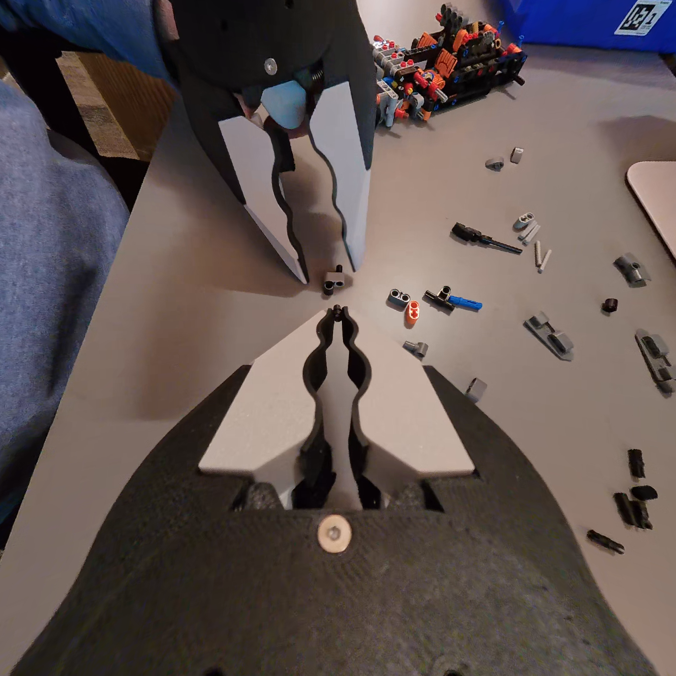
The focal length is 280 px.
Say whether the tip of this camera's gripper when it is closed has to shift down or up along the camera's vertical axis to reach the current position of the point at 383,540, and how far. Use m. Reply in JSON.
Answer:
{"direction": "down", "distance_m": 0.050}

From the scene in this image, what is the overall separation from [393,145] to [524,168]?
127mm

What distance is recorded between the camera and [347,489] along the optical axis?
0.163 metres

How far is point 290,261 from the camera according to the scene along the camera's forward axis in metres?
0.196

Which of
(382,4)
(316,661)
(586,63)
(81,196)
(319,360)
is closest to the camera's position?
(316,661)

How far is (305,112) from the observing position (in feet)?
0.557

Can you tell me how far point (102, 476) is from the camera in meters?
0.159

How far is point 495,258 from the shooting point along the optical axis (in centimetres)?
23.1

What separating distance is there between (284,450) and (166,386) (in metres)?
0.148

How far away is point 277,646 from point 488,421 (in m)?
0.064

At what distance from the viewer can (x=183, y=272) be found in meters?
0.212

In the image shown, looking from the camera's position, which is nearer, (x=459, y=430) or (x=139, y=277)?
(x=459, y=430)

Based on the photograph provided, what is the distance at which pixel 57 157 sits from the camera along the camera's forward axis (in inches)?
7.97

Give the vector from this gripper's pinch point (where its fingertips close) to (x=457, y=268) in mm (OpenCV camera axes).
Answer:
(95, -40, 73)

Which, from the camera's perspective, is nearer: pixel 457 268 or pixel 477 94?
pixel 457 268

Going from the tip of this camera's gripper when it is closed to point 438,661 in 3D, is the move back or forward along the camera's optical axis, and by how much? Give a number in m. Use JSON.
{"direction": "back", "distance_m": 0.115}

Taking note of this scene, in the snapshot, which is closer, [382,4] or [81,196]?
[81,196]

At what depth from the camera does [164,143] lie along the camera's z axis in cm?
26.2

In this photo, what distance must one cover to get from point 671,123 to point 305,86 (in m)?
0.433

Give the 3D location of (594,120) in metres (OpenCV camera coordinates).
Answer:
(0.278, -0.235, 0.308)

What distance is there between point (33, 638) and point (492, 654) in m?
0.212

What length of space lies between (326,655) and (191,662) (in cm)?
1.8

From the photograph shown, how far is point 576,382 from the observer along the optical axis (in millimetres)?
194

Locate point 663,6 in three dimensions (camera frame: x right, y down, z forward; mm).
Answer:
(374, -380, 326)

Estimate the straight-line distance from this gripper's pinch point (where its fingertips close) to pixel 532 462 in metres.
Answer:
0.150

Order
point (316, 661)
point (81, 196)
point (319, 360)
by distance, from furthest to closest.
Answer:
point (81, 196) > point (319, 360) > point (316, 661)

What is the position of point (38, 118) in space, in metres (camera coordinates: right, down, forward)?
(-0.210, -0.153, 0.199)
